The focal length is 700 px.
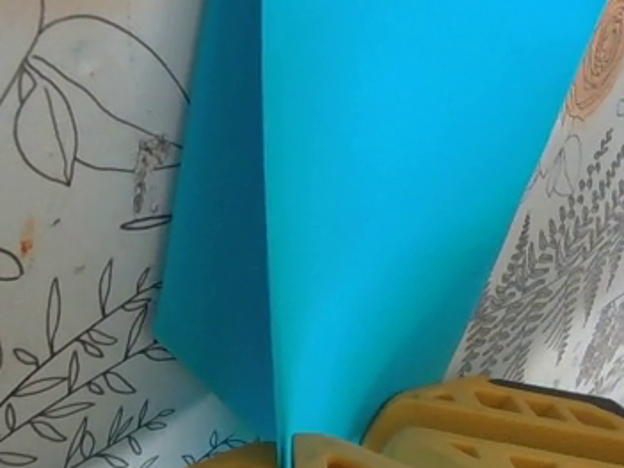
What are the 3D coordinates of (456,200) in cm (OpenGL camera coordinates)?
(2.6, 0.6, -13.0)

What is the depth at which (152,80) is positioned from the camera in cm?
7.2

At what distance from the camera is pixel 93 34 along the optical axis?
65 mm

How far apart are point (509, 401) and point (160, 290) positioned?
0.109 m

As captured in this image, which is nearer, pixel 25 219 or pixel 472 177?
pixel 25 219

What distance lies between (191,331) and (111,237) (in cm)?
2.1

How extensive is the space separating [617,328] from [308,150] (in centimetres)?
28.6

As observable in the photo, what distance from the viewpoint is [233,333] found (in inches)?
3.77

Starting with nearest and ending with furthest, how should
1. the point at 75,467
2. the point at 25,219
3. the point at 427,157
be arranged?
1. the point at 25,219
2. the point at 75,467
3. the point at 427,157

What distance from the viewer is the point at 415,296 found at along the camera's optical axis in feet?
0.450

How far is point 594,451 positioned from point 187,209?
11.6 centimetres

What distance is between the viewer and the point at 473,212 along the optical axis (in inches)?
5.43

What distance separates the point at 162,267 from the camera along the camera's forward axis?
0.086m

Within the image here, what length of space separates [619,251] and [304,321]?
0.663 ft

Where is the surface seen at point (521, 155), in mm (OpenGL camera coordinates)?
(42, 16, -141)

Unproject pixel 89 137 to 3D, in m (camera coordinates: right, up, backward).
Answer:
(-0.023, 0.010, -0.070)

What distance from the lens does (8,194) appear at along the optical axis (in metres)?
0.065

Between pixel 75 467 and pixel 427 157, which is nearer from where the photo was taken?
pixel 75 467

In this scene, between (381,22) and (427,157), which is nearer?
(381,22)

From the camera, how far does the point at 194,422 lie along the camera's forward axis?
4.14 inches

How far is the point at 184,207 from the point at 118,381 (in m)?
0.024

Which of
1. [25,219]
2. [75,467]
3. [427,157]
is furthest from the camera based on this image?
[427,157]

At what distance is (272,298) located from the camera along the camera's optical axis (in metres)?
0.097
